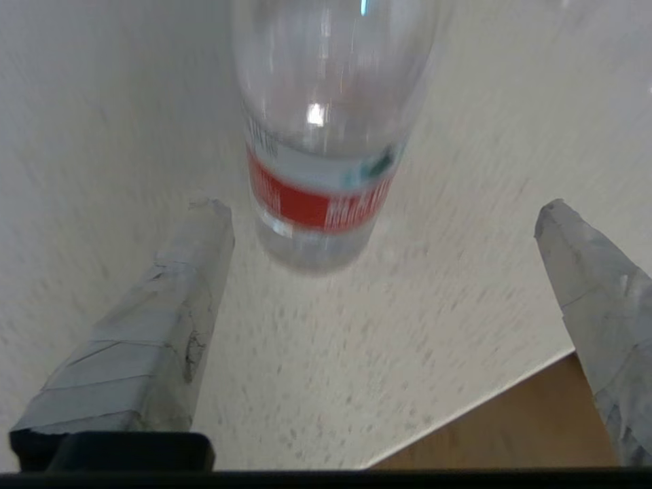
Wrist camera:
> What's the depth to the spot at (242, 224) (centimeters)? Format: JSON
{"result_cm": 22.9}
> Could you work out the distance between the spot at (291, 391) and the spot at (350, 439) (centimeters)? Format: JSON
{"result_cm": 3.4}
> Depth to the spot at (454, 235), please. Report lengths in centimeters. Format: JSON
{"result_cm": 23.4}
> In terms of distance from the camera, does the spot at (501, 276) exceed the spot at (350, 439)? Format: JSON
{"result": true}
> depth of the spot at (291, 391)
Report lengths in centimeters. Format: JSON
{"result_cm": 20.0}
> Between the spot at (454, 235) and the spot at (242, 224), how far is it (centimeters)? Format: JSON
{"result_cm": 11.3}
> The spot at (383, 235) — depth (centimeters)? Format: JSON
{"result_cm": 23.2}
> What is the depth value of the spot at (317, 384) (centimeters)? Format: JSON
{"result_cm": 20.2}
